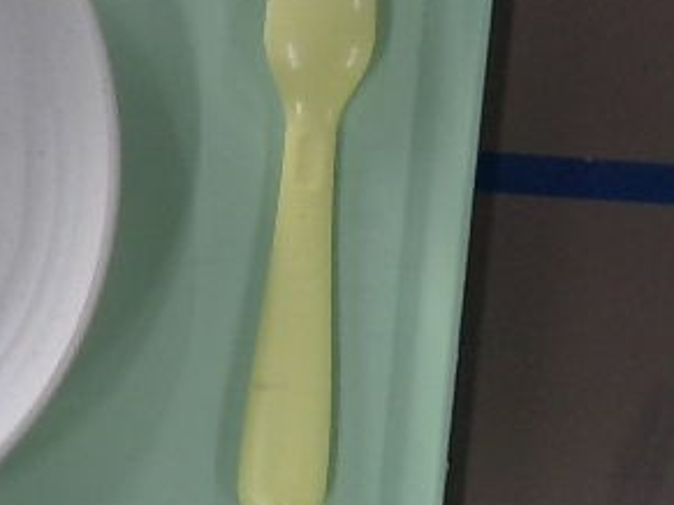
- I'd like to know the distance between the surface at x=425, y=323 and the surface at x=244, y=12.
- ~0.087 m
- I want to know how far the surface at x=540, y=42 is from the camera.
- ~0.271 m
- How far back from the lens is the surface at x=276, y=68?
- ~0.264 m
